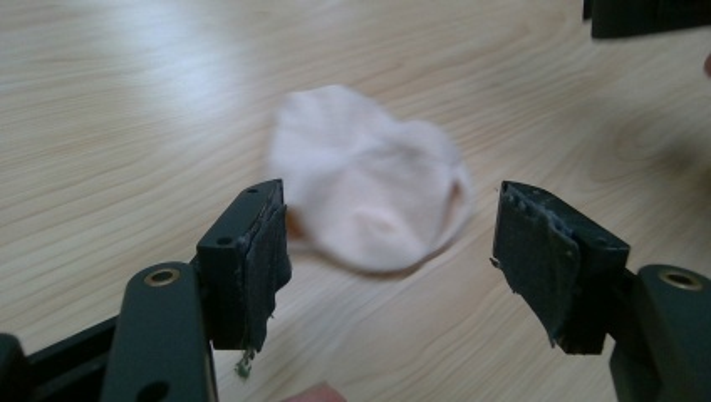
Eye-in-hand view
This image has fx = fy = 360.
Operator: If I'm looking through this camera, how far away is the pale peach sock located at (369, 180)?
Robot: 165 millimeters
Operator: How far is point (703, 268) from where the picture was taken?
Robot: 167 millimeters
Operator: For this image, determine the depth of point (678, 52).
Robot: 304 millimeters
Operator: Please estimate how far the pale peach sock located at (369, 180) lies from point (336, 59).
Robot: 106 millimeters
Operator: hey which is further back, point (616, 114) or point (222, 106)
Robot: point (616, 114)
